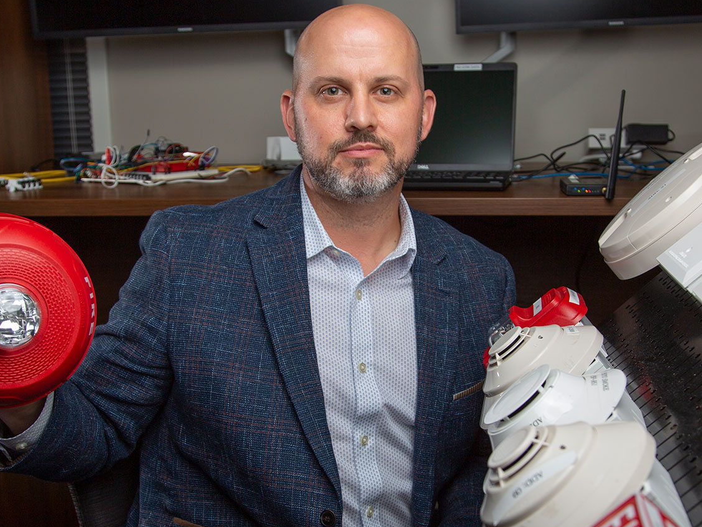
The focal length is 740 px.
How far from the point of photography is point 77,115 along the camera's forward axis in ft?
7.80

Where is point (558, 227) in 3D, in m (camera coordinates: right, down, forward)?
(0.60, -0.10, 2.14)

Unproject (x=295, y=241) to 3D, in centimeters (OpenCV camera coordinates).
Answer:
(-9, -3, 120)

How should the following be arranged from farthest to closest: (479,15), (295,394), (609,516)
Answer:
(479,15) → (295,394) → (609,516)

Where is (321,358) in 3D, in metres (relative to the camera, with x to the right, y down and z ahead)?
(-0.05, 0.15, 1.20)

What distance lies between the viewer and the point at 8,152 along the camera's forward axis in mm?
2109

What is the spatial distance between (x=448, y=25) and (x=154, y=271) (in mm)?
1397

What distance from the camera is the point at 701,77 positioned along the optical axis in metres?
2.13

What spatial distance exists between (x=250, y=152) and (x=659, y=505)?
1.98m

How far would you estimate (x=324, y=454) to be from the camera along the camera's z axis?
109cm

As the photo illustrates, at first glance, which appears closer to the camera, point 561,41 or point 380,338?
point 380,338

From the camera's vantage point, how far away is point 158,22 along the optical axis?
215cm

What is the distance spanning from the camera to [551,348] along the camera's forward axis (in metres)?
0.79

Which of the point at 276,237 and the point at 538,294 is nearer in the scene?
the point at 276,237

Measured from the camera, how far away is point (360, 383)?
1179 millimetres

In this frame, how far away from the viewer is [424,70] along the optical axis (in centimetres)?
184

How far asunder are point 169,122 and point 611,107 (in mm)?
1363

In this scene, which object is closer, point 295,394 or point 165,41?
point 295,394

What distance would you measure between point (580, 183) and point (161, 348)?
1.02 m

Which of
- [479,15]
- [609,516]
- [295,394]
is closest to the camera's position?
[609,516]

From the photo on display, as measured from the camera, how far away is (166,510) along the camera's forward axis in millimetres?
1152

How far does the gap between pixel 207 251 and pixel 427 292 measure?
37cm

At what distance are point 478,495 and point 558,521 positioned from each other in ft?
2.41
